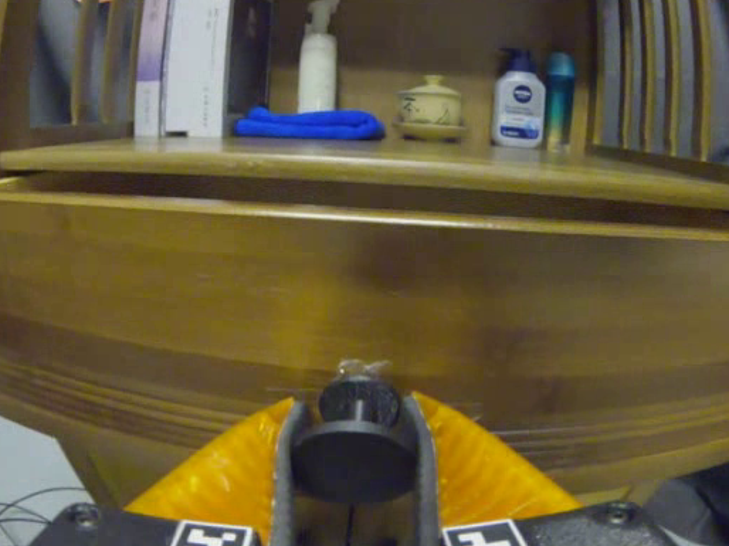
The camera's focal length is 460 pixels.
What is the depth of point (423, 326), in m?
0.139
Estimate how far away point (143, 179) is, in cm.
25.2
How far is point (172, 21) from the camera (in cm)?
39.5
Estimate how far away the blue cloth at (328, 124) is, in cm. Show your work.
Real span: about 14.1 cm
Edge pixels: (237, 122), (382, 126)
Span in pixels = sqrt((382 - 237)^2 + (126 - 122)^2) = 145 px
Depth = focal length * real span / span in pixels = 460 * 14.1 / 145 = 44.7 cm
